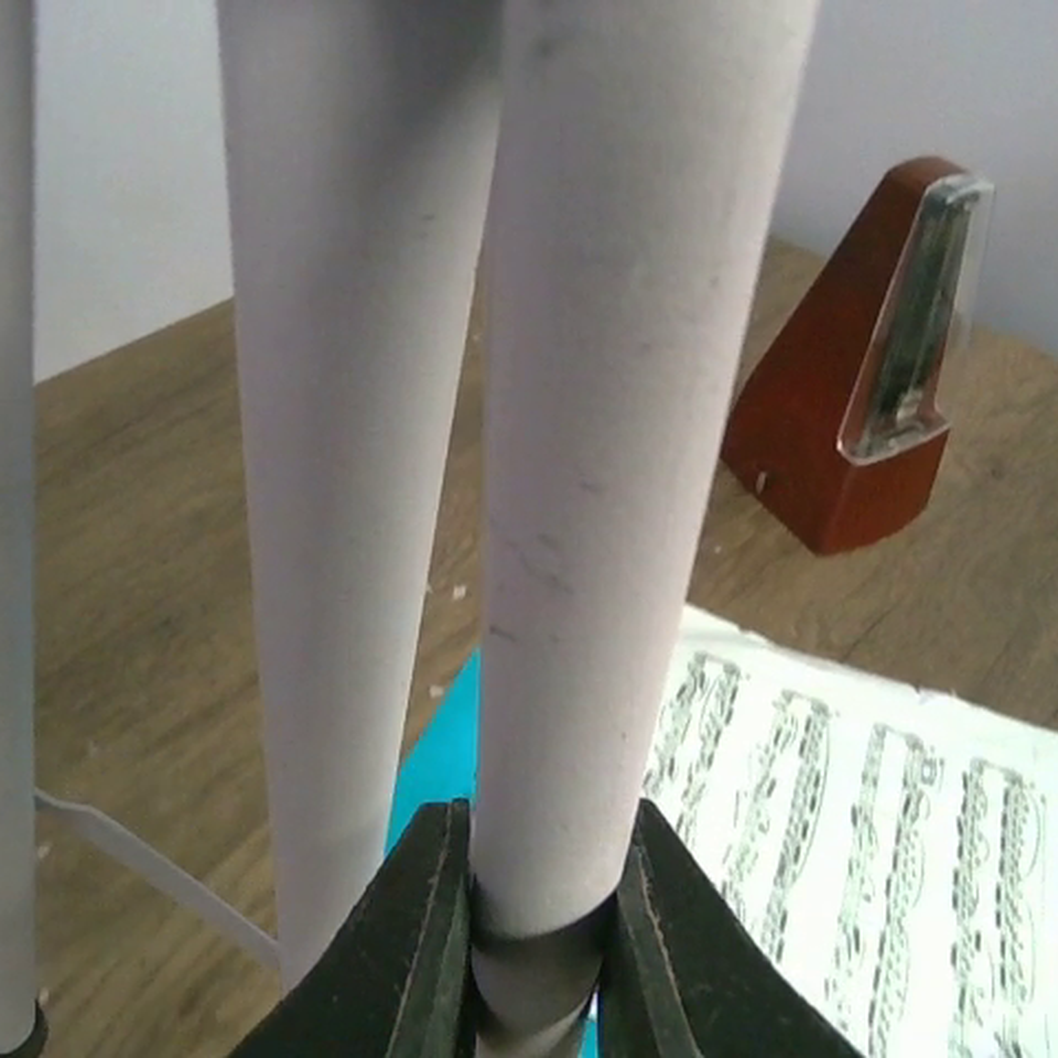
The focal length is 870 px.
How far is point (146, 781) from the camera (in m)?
0.385
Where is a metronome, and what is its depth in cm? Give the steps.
Location: (836, 430)
Opposite edges: (793, 529), (970, 174)
Size in pixels = √((970 - 793)² + (529 - 174)²) = 397 px
True size ≈ 20.3 cm
Depth = focal length · true size / size in pixels = 870 · 20.3 / 397 = 44.5 cm
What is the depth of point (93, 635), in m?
0.438
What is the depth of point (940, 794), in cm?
39.5
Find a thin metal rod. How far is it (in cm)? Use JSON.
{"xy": [649, 109], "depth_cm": 4.3}
